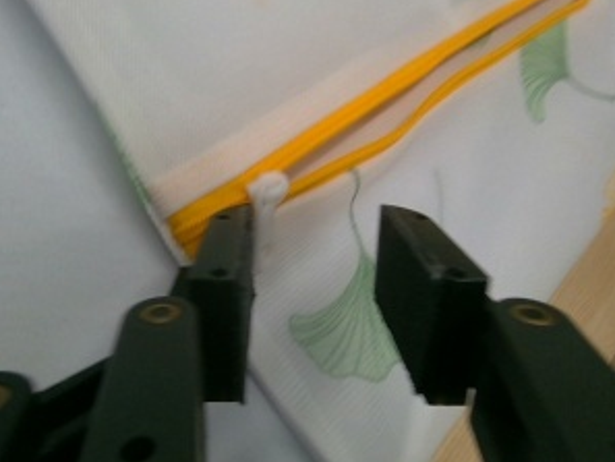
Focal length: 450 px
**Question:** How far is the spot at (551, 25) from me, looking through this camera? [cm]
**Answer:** Somewhere near 22.9 cm.

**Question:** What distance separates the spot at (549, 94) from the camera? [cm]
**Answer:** I'd estimate 22.3 cm.

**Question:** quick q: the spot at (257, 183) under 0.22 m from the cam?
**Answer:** yep

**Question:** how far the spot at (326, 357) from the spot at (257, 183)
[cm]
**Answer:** approx 5.2 cm

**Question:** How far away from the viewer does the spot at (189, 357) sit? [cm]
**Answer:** Its depth is about 6.1 cm.

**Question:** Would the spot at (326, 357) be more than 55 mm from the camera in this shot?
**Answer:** yep

